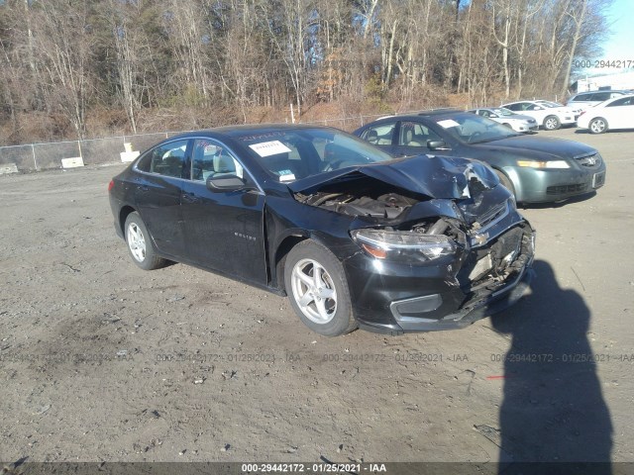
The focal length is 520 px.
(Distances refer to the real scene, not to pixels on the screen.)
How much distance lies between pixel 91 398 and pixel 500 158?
6.23 metres

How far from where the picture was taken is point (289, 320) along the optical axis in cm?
453

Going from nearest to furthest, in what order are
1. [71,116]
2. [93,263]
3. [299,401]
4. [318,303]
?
[299,401] < [318,303] < [93,263] < [71,116]

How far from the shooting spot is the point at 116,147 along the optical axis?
1045 inches

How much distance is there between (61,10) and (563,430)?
4181 cm

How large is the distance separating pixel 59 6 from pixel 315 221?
39957 mm

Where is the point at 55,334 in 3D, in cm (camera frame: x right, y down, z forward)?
(-228, 85, 454)

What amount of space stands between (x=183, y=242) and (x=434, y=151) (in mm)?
4371

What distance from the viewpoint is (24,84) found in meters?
36.6

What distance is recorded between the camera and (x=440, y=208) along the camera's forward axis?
3748mm

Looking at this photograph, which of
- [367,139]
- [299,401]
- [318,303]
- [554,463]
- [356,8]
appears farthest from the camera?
[356,8]

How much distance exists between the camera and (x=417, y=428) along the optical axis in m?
2.96

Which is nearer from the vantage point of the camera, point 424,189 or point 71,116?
point 424,189

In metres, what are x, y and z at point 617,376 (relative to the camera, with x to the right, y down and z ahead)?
(1.92, 0.89, 3.32)

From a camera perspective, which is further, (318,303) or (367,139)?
(367,139)

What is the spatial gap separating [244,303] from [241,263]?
1.78 feet

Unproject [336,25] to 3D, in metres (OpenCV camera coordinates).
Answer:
(1.58, -17.43, 42.56)

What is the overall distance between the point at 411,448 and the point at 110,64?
142 feet

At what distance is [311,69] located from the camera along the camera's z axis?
139 feet

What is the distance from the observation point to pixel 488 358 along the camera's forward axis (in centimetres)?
366

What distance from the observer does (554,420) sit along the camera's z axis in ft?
9.66

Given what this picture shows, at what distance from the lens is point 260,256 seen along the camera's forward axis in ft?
14.4

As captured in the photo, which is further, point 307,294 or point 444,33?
point 444,33
